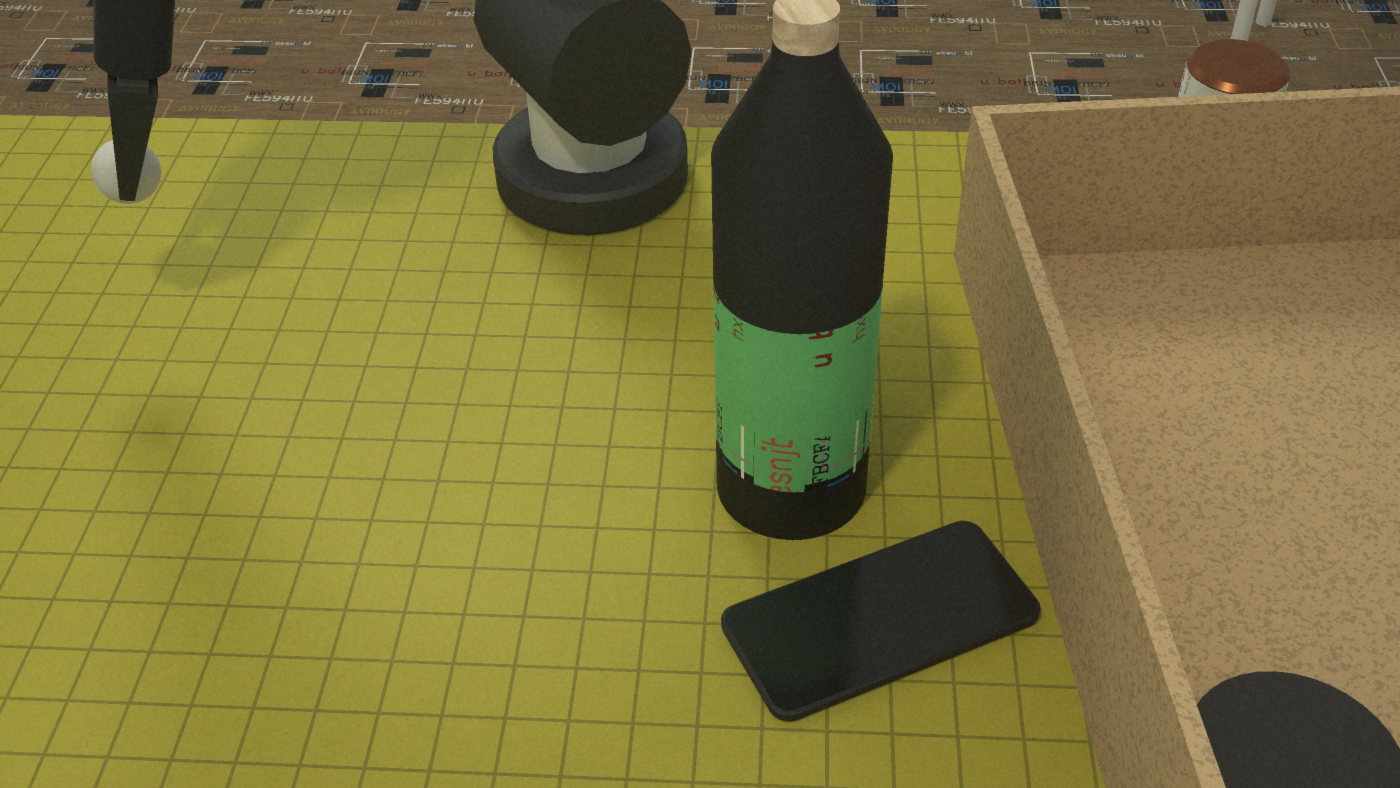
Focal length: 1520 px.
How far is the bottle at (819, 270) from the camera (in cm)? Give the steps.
True size ≈ 8.5 cm
Edge pixels: (713, 270), (883, 270)
Apparent size = 883 - 713 = 170 px
Distance = focal length * true size / apparent size = 1520 * 8.5 / 170 = 76.0 cm
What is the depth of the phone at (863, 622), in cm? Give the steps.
True size ≈ 16.1 cm
Edge pixels: (746, 669), (1009, 564)
Apparent size = sqrt((1009 - 746)^2 + (669 - 564)^2) = 283 px
Distance = focal length * true size / apparent size = 1520 * 16.1 / 283 = 86.5 cm
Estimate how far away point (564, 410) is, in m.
0.943
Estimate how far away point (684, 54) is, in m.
1.021
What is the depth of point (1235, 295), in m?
1.006
